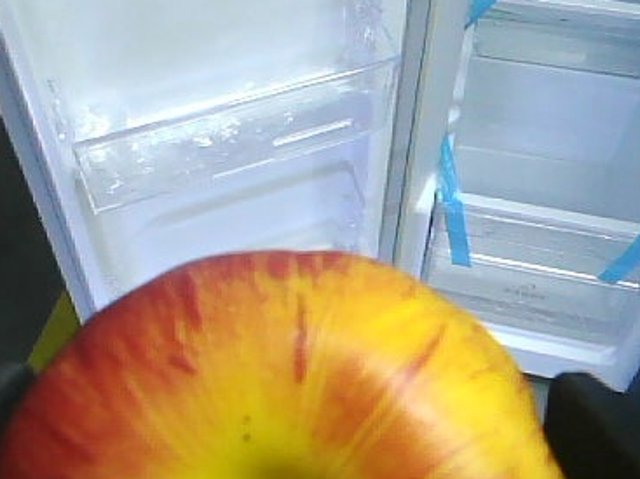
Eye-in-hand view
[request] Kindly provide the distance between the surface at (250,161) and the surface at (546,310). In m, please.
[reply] 0.684 m
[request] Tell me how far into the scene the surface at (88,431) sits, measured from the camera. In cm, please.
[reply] 9.3 cm
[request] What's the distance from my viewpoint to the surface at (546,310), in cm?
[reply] 125.8 cm
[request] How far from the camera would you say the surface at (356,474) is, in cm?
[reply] 9.2 cm
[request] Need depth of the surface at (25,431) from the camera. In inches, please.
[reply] 3.8 in
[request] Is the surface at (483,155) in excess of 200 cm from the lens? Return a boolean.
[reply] false
